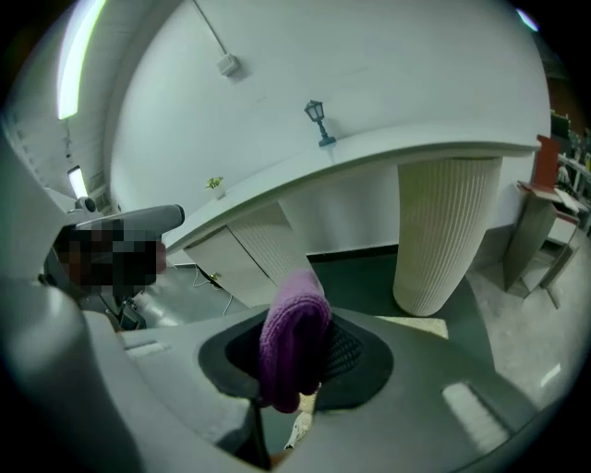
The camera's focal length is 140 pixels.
| distance from camera to the cloth located at <293, 337> | 7.8 centimeters |
| the surface at <207, 297> vs the surface at <346, 260> closest | the surface at <346, 260> |
| depth of the surface at <378, 262> | 82.3 centimeters |
